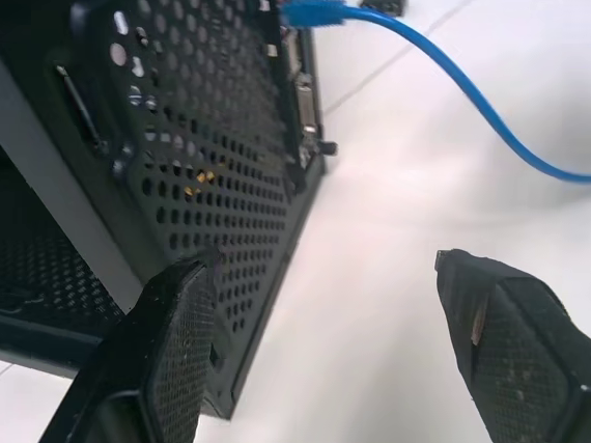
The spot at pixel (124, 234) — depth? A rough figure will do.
4 in
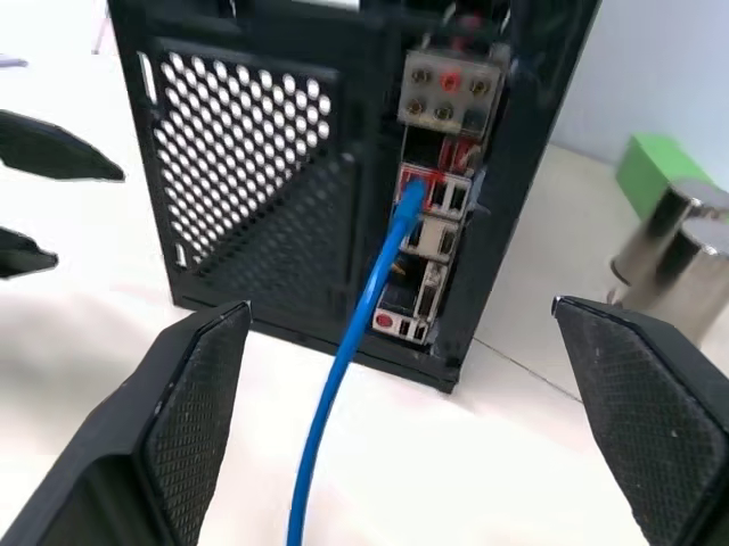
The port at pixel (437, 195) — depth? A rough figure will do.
8 in
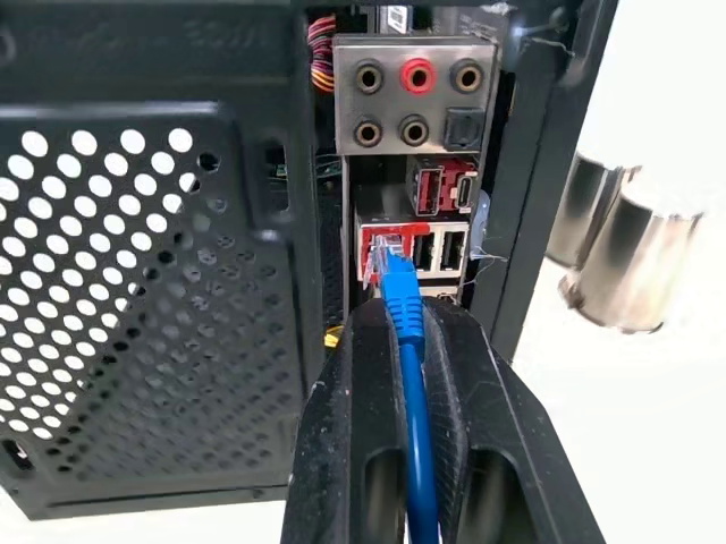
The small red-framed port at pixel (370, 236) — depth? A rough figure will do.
5 in
